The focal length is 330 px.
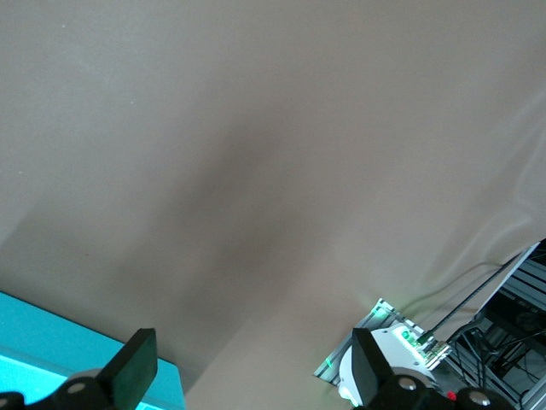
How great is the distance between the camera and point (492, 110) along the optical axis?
56.3 centimetres

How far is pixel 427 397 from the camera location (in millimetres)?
98

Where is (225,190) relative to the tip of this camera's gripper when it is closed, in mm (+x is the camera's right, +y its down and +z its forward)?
(-59, -88, 293)

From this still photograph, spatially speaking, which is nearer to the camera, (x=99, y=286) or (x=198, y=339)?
(x=99, y=286)

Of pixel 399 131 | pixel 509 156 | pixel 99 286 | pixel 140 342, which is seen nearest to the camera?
pixel 140 342

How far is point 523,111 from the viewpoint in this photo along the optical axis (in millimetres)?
587

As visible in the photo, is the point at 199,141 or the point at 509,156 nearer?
the point at 199,141

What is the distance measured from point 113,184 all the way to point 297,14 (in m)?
0.314

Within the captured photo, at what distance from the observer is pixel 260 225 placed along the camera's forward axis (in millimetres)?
491

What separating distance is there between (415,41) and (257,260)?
39.8 centimetres

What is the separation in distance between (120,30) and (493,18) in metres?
0.536

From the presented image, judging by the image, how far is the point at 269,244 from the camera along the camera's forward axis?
507 millimetres

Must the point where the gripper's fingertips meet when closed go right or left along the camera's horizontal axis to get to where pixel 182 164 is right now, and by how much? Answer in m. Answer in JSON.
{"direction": "left", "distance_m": 0.111}

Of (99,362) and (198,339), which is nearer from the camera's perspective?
(99,362)

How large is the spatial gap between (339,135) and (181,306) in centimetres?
34.5

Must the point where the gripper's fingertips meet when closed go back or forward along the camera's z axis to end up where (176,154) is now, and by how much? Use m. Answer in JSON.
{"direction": "forward", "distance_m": 0.257}

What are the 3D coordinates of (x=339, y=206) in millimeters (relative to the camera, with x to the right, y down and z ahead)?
(102, -4, 525)

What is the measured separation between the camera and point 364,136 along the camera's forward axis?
500 millimetres

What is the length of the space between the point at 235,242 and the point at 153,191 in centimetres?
13.5

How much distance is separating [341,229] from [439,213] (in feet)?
0.661

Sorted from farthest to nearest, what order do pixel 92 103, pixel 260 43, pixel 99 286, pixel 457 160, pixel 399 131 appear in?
pixel 457 160
pixel 399 131
pixel 99 286
pixel 260 43
pixel 92 103

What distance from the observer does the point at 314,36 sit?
430mm

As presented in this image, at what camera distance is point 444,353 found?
0.628 metres

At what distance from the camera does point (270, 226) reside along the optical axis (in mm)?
498

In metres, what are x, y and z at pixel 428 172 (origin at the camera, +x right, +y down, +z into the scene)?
(0.260, -0.062, 0.560)

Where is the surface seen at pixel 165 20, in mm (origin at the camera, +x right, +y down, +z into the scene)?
(-125, -214, 372)

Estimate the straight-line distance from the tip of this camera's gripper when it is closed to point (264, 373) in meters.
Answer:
0.484
